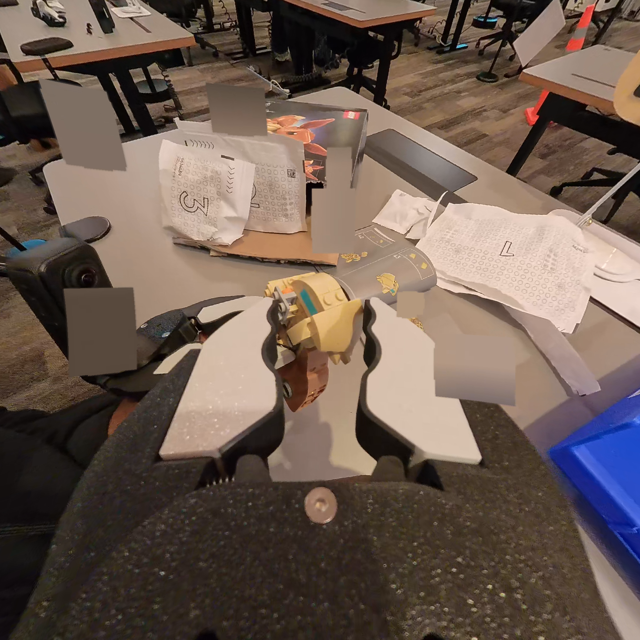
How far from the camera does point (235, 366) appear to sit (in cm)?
8.5

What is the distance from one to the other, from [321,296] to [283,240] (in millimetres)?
324

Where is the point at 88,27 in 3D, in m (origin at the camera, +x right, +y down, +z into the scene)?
(-1.145, -1.445, 1.327)

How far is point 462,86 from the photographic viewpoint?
2.999 m

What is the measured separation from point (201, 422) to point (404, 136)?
74.9 centimetres

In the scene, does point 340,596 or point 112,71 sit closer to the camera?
point 340,596

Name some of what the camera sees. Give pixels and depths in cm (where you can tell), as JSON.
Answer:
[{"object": "printed box", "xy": [318, 131], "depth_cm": 46.9}, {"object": "open instruction booklet", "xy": [391, 266], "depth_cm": 35.1}, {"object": "blue bin", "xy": [602, 467]}]

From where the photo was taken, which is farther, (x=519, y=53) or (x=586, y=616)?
(x=519, y=53)

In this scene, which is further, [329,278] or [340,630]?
[329,278]

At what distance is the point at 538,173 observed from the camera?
209.1 cm

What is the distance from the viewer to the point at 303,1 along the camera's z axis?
1.960m

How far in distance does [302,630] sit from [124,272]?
1.528 feet

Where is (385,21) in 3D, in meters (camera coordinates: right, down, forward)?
(0.438, -1.999, 1.796)

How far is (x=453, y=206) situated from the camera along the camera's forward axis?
17.76 inches

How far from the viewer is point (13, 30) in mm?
1286

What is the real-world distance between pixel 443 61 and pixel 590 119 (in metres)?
3.293

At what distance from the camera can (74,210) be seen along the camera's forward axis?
46.0 cm

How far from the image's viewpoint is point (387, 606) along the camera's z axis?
0.039 metres
